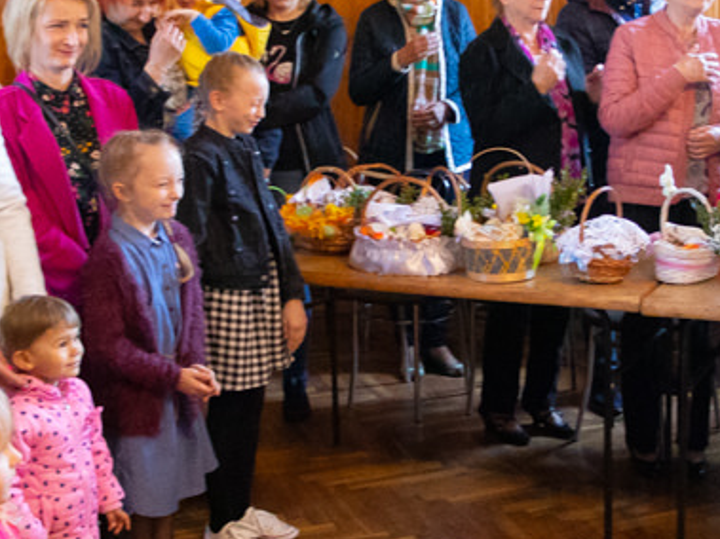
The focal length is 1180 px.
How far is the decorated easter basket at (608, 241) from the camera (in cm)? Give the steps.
Endpoints: (611, 191), (559, 262)
Physical size ≈ 23.5 cm
Apparent size = √((611 − 559)² + (262 − 191)²) = 88 px
Depth = focal length × physical size ÷ apparent size = 1180 × 23.5 ÷ 88 = 315.1 cm
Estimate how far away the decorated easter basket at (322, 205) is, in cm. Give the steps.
Endpoints: (343, 171), (309, 249)
Physical size ≈ 26.2 cm
Apparent size = √((343 − 309)² + (249 − 171)²) = 85 px
Depth = focal length × physical size ÷ apparent size = 1180 × 26.2 ÷ 85 = 363.7 cm
